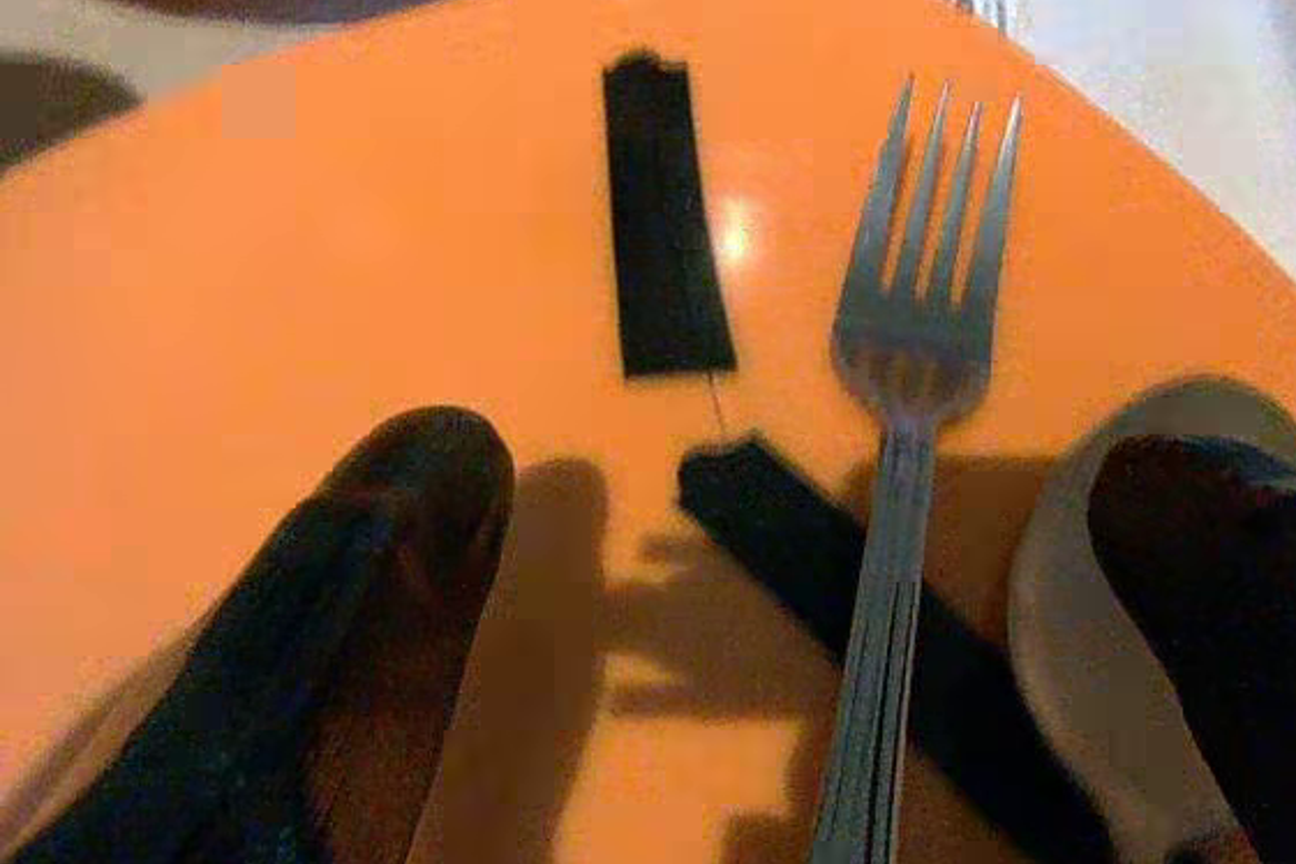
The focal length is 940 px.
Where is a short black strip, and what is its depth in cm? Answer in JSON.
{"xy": [664, 216], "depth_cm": 14.5}
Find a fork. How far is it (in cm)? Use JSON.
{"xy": [904, 539], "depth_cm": 11.3}
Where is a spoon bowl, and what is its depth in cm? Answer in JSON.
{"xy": [1112, 608], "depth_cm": 10.2}
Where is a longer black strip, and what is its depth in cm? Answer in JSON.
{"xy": [798, 539], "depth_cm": 11.7}
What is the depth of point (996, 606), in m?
0.110
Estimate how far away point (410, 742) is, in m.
0.076
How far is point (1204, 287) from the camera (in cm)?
13.7
